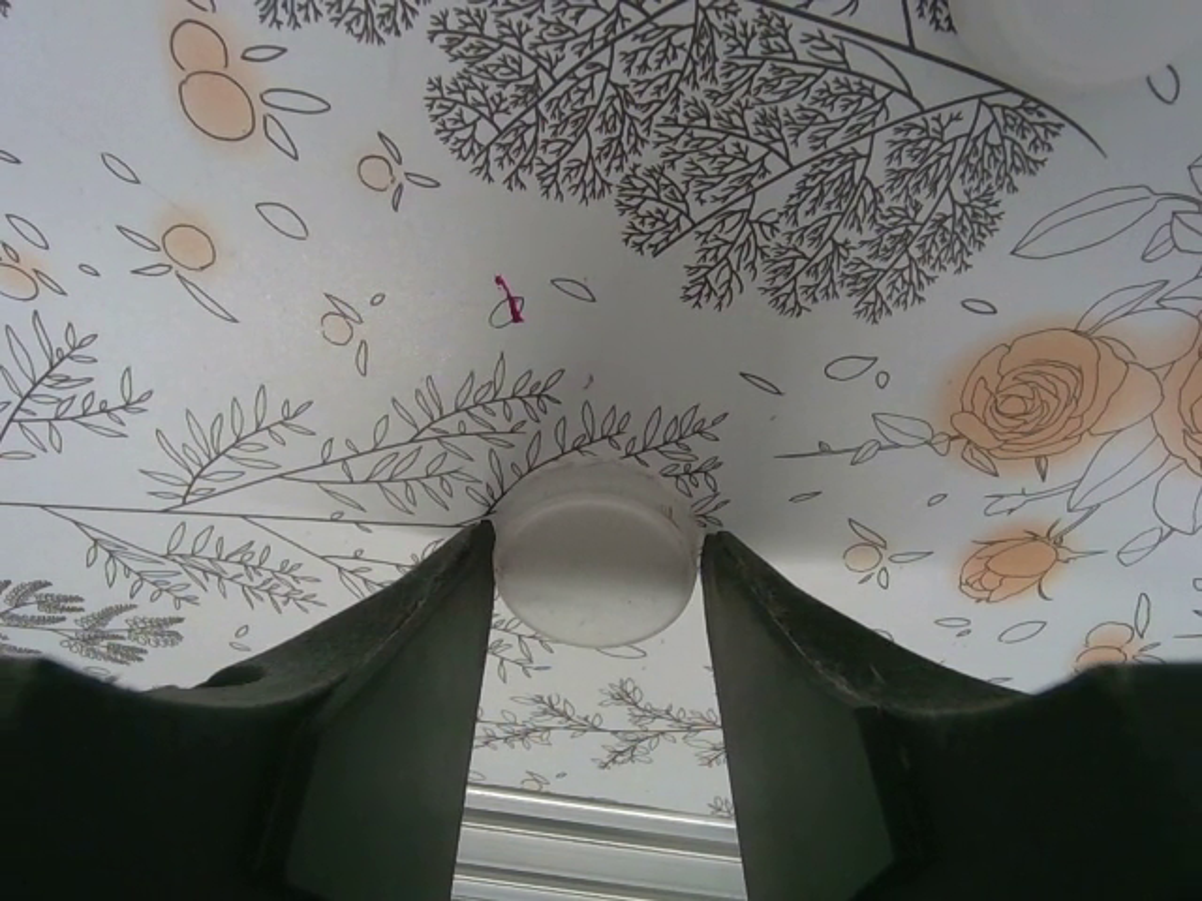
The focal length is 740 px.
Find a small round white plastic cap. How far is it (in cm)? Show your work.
Position in the image: (594, 558)
Edges: (494, 554), (697, 554)
Apparent size = 697 - 494 = 203 px
Actual size ~ 3.8 cm
Depth = focal length * actual size / apparent size = 740 * 3.8 / 203 = 13.9 cm
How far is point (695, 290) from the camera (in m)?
0.12
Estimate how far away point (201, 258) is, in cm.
12.3
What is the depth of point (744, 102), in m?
0.11
